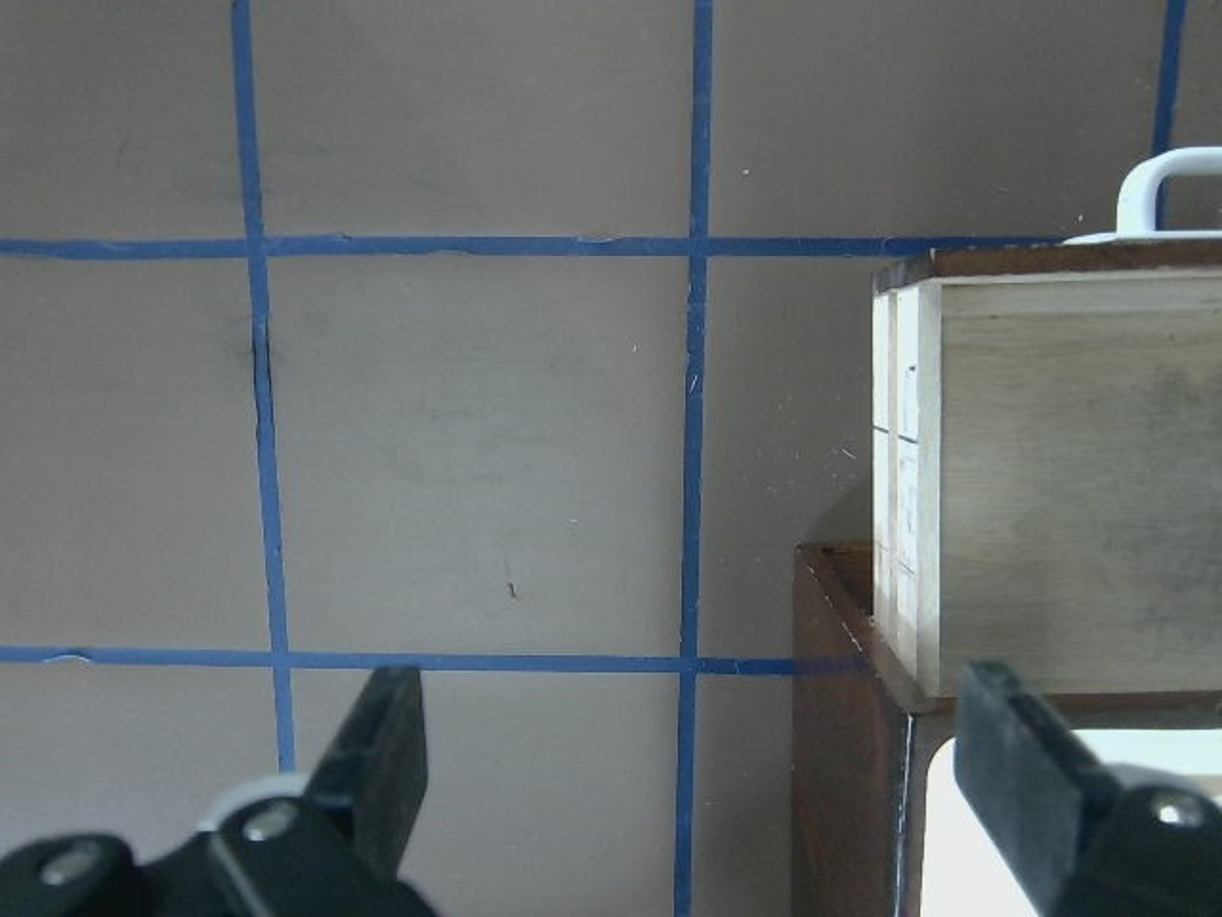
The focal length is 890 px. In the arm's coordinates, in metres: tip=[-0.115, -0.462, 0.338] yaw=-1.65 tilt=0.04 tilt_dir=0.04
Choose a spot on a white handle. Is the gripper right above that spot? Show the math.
White handle: at (1194, 161)
Where the gripper would land: (664, 429)
Offset right in the image ≈ 0.193 m
Offset up in the image ≈ 0.115 m
Image right, in the arm's axes = (cos(yaw), sin(yaw)) = (cos(-1.65), sin(-1.65)) = (-0.079, -0.997)
Image up, in the arm's axes = (-sin(yaw), cos(yaw)) = (0.997, -0.079)
Move = offset right × image right + offset up × image up = 0.193 × (-0.079, -0.997) + 0.115 × (0.997, -0.079) = (0.099, -0.202) m
New position = tip + move = (-0.115, -0.462) + (0.099, -0.202) = (-0.016, -0.664) m
Distance to move = √(0.099² + (-0.202)²) = 0.225 m
Lined up (within 0.02 m)? 0.225 ≥ 0.02, so no
